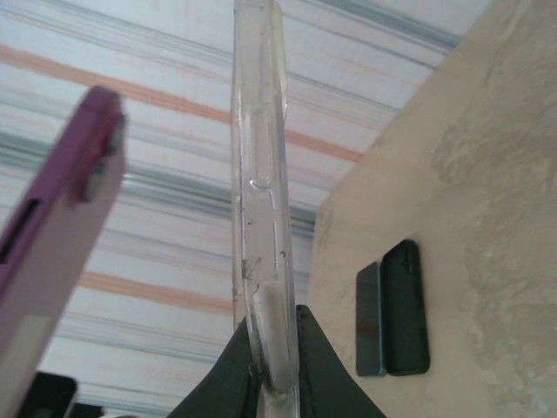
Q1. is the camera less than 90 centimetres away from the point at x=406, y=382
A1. yep

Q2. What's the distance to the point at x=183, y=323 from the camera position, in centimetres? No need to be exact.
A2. 75

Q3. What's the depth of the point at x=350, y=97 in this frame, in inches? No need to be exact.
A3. 21

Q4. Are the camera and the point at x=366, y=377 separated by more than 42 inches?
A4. nope

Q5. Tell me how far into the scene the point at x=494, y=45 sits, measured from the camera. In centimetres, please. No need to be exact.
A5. 36

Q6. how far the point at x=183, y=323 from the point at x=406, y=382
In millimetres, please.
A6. 521

